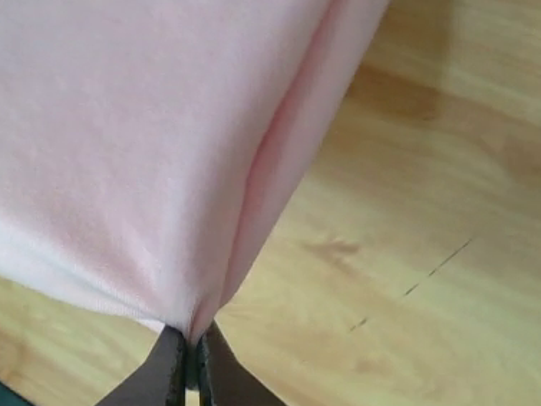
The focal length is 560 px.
- Check: the surface at (x=363, y=112) nearer than 27 centimeters to camera? Yes or no?
- yes
- Camera distance of the cloth near (x=76, y=101) in cm?
- 16.9 centimeters
- distance from camera to the surface at (x=0, y=76) in cm?
- 17.0 centimeters
- How far is the surface at (x=274, y=55) from where the picture was taken in cm?
- 16.1 centimeters
